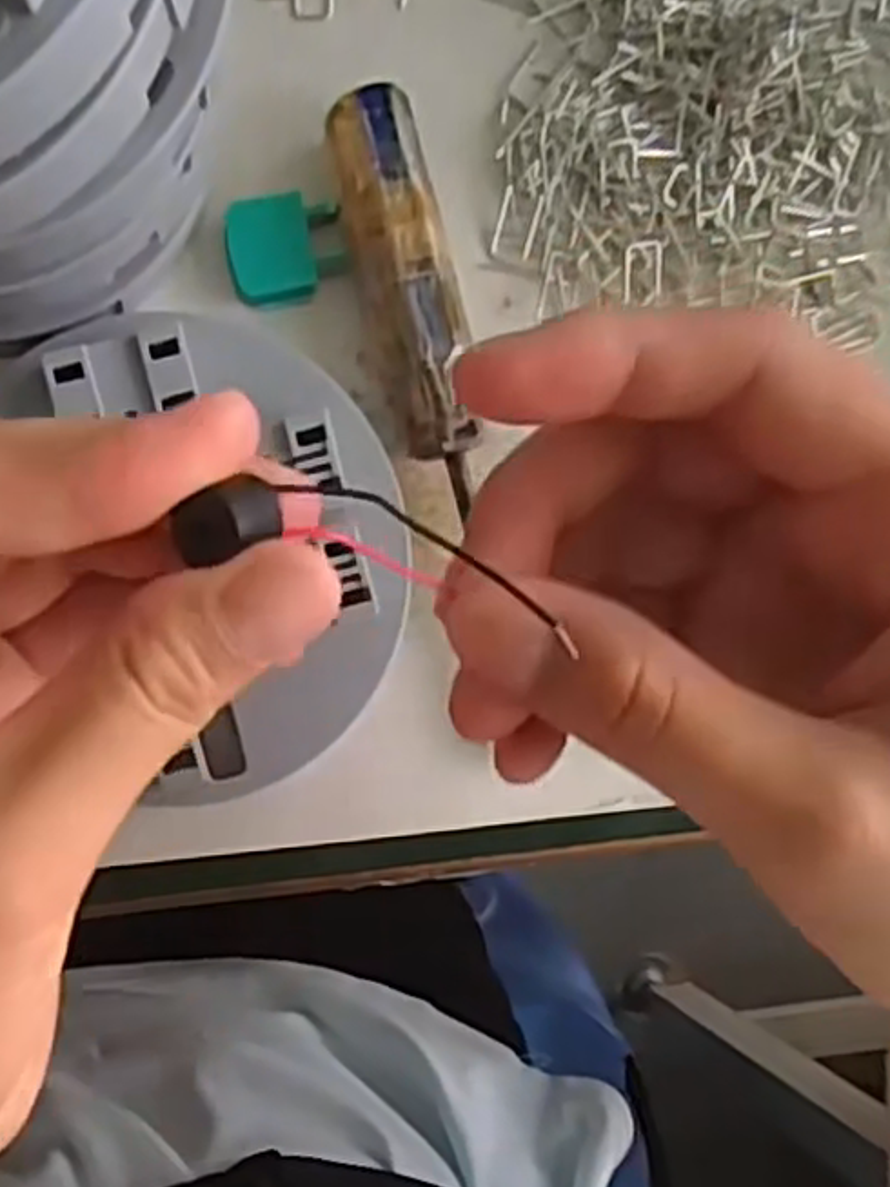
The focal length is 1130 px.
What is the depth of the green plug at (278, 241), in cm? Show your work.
Edges: (225, 249), (346, 249)
Actual span ≈ 2.7 cm
Apparent span = 346 − 225 = 121 px
Depth = focal length × actual span / apparent span = 1130 × 2.7 / 121 = 25.2 cm
